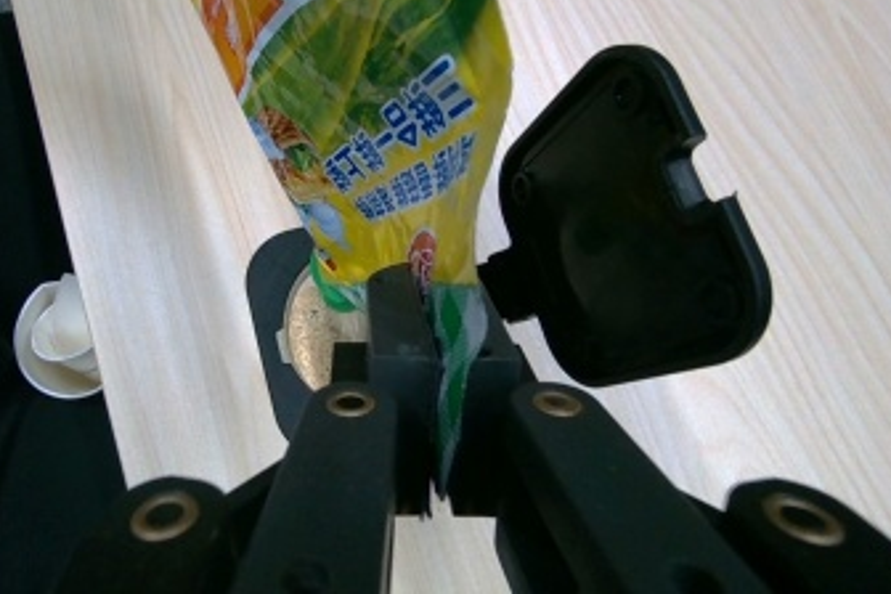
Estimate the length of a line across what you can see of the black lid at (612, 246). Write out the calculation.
Real size ≈ 7.3 cm
Edges: (547, 108), (670, 369)
Size in the image = √((670 − 547)² + (369 − 108)²) = 289 px
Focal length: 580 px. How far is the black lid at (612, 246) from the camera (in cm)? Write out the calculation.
Distance = focal length × real size ÷ size in the image = 580 × 7.3 ÷ 289 = 14.7 cm
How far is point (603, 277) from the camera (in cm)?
14.7
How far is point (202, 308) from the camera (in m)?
0.266
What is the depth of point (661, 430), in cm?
25.9
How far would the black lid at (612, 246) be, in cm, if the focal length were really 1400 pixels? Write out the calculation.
Distance = focal length × real size ÷ size in the image = 1400 × 7.3 ÷ 289 = 35.4 cm
